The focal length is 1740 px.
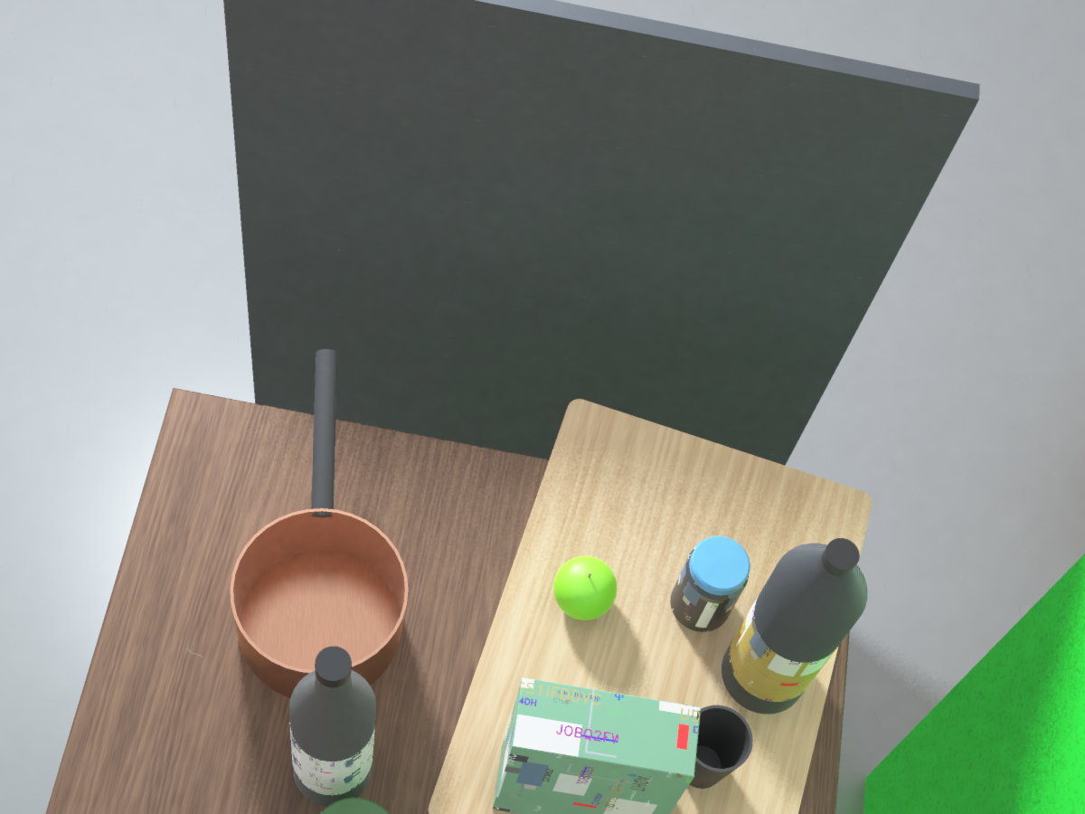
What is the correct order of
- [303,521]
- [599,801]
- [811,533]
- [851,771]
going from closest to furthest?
[599,801]
[303,521]
[811,533]
[851,771]

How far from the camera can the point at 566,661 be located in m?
1.760

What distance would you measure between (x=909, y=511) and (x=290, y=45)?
1.470 metres

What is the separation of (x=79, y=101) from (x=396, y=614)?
1659 mm

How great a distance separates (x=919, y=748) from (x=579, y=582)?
0.858 m

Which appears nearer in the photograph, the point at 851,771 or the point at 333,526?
the point at 333,526

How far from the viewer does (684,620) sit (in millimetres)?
1776

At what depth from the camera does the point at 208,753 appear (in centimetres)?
167.9

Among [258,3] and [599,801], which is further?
[258,3]

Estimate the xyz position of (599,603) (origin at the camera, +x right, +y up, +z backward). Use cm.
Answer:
(5.8, -19.7, -174.1)

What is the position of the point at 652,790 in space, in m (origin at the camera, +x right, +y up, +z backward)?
(0.099, -0.344, -1.556)

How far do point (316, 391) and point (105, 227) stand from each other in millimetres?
1353

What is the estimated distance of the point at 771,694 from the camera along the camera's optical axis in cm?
170.3

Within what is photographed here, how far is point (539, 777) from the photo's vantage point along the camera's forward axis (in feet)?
5.141

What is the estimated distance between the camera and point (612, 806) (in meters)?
1.616

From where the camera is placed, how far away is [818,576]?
5.000 ft

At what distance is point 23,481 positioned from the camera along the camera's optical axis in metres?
2.730
